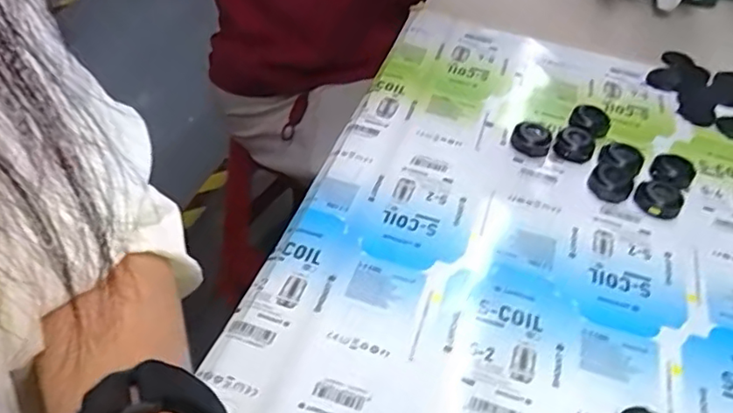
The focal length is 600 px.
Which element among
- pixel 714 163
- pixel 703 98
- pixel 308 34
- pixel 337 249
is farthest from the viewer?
pixel 308 34

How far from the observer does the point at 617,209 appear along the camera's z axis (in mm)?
422

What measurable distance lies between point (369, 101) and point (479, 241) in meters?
0.163

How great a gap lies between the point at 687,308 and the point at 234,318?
10.57 inches

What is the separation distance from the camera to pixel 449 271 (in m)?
0.372

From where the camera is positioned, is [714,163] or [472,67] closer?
[714,163]

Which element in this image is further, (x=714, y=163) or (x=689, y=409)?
(x=714, y=163)

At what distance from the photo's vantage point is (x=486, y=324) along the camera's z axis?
13.68 inches

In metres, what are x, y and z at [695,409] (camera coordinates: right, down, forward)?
(0.171, 0.106, 0.314)

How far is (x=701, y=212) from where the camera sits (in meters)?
0.428

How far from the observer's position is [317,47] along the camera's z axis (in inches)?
28.89

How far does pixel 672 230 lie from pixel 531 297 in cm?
12.4

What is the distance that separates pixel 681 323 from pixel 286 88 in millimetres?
565

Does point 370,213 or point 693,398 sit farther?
point 370,213

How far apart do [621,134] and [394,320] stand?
0.902ft

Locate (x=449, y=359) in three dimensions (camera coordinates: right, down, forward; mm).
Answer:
(45, 83, 329)

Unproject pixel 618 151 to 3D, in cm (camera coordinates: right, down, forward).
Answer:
(18.8, -4.1, 44.9)

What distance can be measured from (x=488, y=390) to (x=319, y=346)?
0.093m

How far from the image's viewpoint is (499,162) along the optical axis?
453mm

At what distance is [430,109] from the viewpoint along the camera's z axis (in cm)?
49.2

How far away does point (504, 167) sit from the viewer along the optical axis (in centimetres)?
44.8

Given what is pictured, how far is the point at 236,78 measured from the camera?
821mm

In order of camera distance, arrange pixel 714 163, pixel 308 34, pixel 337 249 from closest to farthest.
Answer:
pixel 337 249
pixel 714 163
pixel 308 34
